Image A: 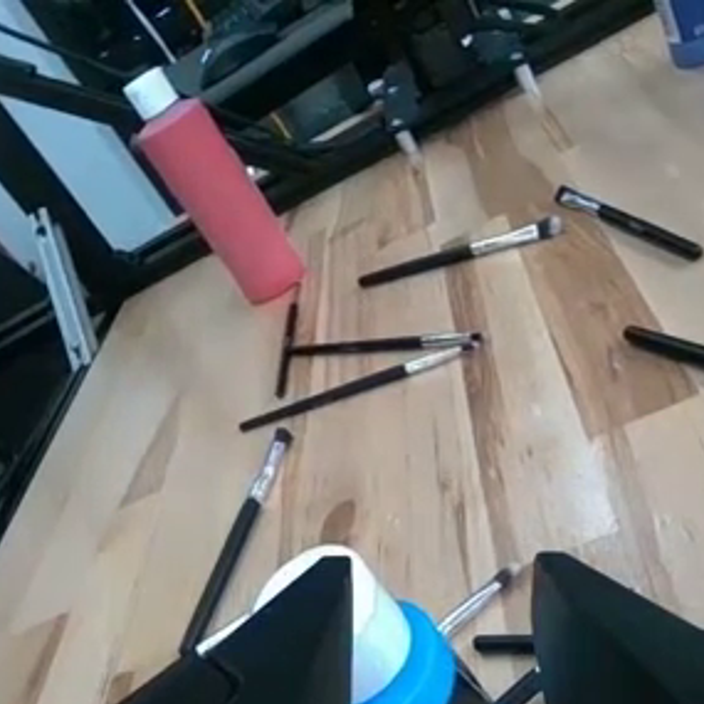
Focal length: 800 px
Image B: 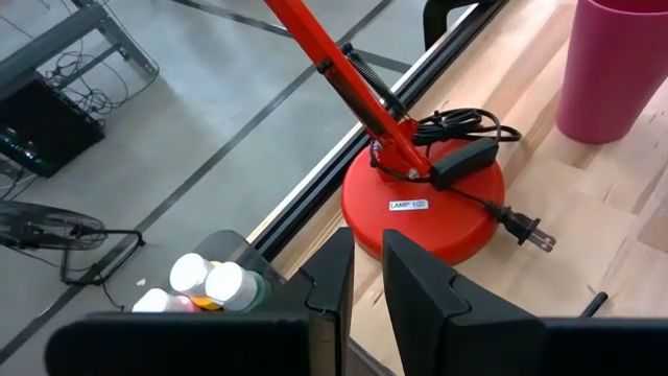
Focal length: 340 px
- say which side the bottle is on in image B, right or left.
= left
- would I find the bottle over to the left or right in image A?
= left
